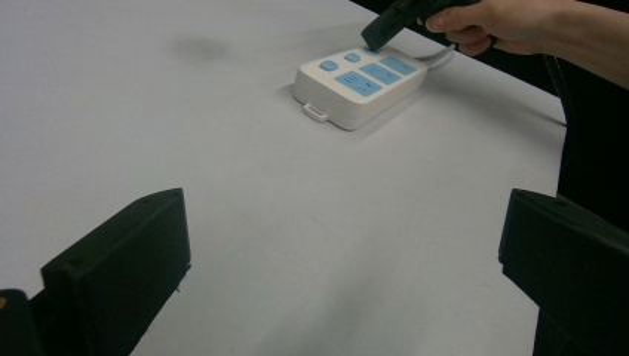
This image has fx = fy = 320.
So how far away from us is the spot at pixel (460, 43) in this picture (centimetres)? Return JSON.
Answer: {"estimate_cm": 35.0}
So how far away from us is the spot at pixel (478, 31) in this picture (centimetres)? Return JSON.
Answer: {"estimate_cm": 33.6}
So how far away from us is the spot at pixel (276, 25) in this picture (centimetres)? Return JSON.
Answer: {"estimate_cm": 40.9}
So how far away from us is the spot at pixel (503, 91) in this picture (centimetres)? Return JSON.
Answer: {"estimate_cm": 44.6}
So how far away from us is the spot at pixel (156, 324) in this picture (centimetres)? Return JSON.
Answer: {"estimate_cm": 13.4}
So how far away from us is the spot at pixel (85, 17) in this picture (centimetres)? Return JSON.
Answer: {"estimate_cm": 30.3}
